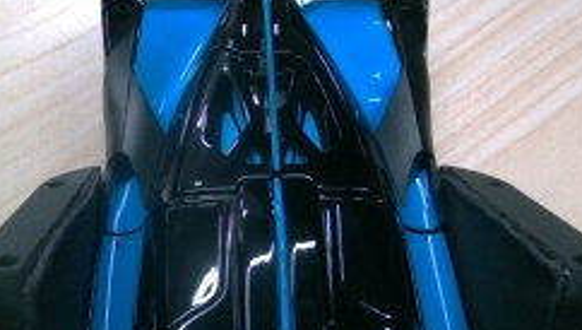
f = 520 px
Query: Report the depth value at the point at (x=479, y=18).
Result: 0.157m
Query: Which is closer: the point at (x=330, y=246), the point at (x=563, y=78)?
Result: The point at (x=330, y=246)
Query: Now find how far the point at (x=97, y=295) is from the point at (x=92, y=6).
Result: 0.100m
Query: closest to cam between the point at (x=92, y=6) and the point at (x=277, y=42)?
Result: The point at (x=277, y=42)
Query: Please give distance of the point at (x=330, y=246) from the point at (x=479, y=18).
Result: 0.103m
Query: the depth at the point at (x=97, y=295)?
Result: 0.078m
